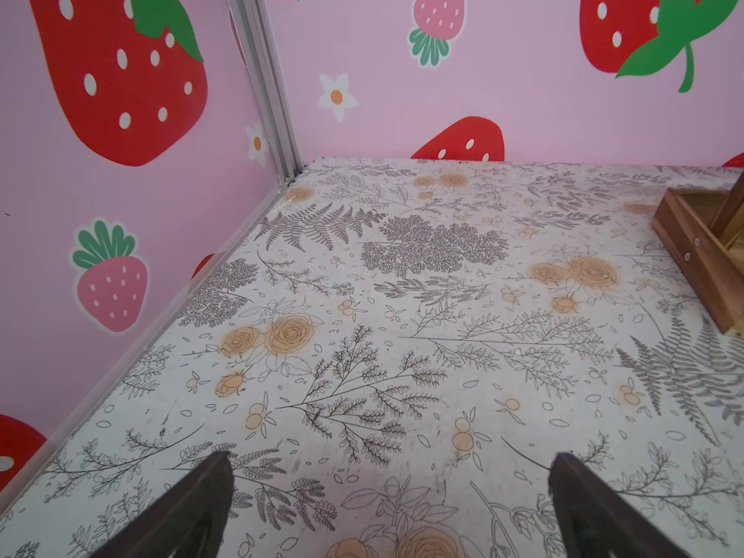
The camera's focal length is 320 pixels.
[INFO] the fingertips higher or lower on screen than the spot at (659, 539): higher
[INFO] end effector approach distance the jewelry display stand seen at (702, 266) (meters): 0.172
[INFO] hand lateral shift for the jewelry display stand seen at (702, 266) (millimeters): right by 242
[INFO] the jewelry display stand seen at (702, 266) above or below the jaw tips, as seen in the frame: above
